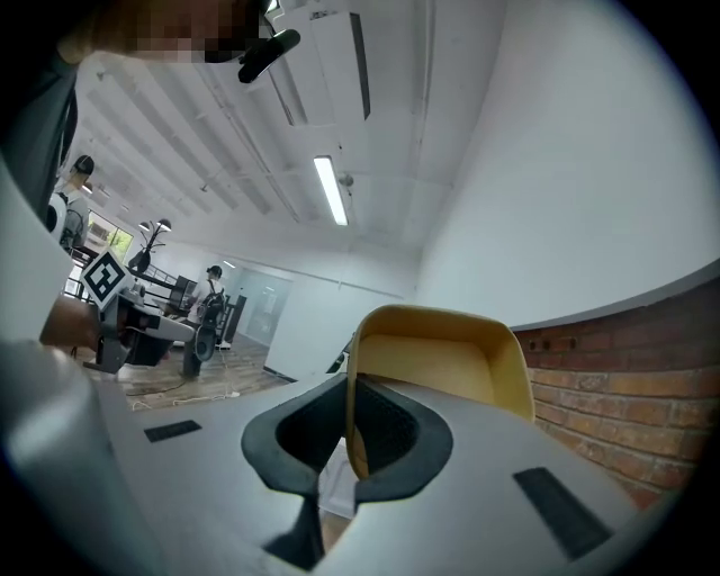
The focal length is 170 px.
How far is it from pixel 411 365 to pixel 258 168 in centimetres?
372.4

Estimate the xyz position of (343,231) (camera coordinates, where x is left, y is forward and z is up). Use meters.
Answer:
(0.314, 3.630, 1.280)

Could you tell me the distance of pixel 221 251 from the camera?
3.653 meters

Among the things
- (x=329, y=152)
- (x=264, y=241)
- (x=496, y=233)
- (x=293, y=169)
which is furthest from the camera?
(x=264, y=241)

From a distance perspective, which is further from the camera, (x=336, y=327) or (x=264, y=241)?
(x=264, y=241)

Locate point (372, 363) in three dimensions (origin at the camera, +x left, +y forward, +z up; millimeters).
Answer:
(-13, 135, -63)

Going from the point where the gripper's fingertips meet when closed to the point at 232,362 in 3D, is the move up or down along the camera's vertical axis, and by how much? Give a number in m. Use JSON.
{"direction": "down", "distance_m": 1.316}

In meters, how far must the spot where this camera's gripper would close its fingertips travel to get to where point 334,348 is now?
3.108

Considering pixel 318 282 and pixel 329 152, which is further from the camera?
pixel 318 282

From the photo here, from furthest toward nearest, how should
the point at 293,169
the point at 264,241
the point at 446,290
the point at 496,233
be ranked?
the point at 264,241 → the point at 293,169 → the point at 446,290 → the point at 496,233

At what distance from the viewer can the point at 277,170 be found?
2458mm

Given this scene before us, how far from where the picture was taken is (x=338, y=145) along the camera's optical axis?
189.5 centimetres

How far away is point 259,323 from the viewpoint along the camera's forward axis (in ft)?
11.192

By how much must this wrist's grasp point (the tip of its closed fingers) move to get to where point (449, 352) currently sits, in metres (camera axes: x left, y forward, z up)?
(-0.094, 0.039, -0.008)

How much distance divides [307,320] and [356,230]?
2.086 m

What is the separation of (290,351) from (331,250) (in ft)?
7.291

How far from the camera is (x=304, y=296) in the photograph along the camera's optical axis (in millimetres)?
3336

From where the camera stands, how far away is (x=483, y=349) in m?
0.146

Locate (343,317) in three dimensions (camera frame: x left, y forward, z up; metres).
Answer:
(0.268, 3.164, -0.544)

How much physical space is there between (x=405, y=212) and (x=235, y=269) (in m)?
4.135

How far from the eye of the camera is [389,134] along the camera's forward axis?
60.07 inches

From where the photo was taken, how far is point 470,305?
94.0 centimetres

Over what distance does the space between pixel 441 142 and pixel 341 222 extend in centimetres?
182.7

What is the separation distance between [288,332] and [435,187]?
3462mm

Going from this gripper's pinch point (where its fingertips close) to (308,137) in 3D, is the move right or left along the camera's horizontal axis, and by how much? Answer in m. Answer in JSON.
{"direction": "left", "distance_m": 0.675}

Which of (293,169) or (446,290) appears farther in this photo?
(293,169)

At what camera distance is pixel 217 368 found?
2.114 metres
